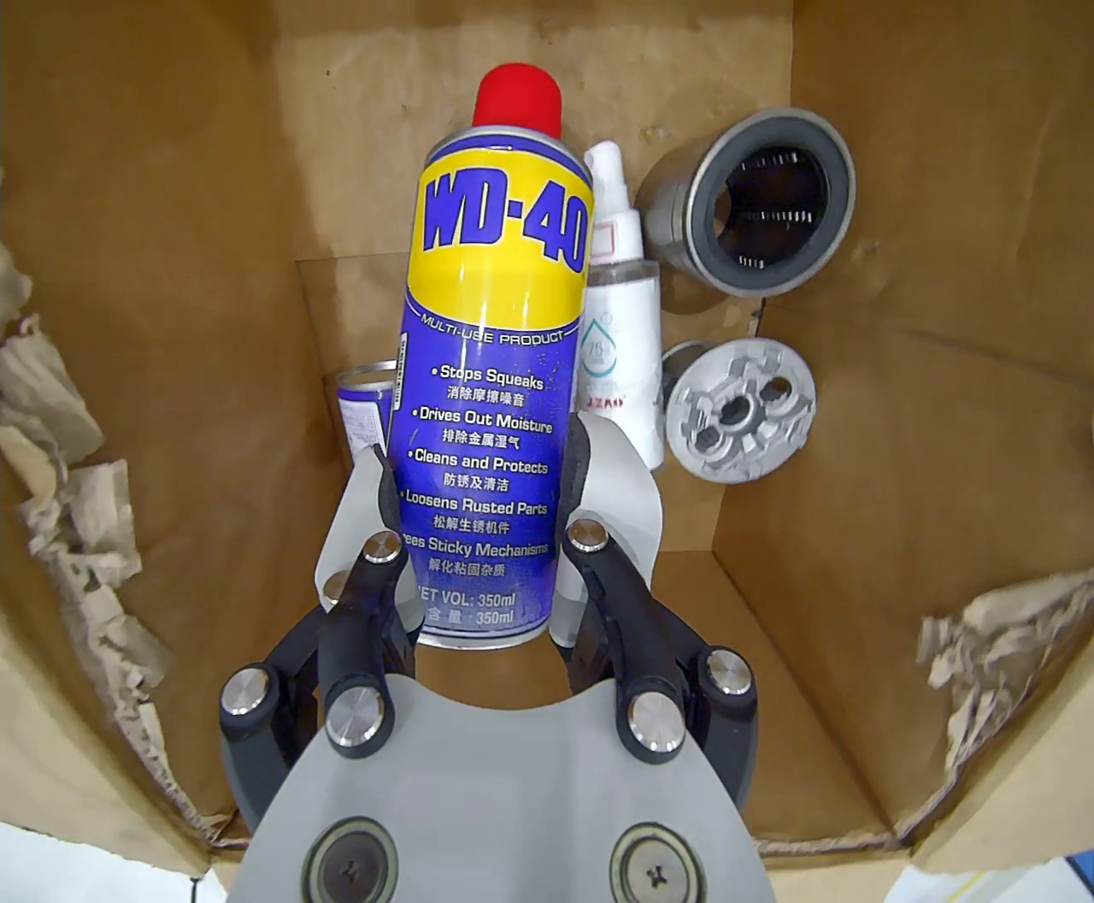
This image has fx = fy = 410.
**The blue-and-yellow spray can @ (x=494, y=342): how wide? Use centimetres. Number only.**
5.7

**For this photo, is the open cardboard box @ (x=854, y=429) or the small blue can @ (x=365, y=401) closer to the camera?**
open cardboard box

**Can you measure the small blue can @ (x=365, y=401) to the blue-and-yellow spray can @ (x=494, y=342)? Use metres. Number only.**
0.074

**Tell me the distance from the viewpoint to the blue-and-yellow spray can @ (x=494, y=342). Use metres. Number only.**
0.123

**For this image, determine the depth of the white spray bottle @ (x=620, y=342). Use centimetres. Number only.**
16.5

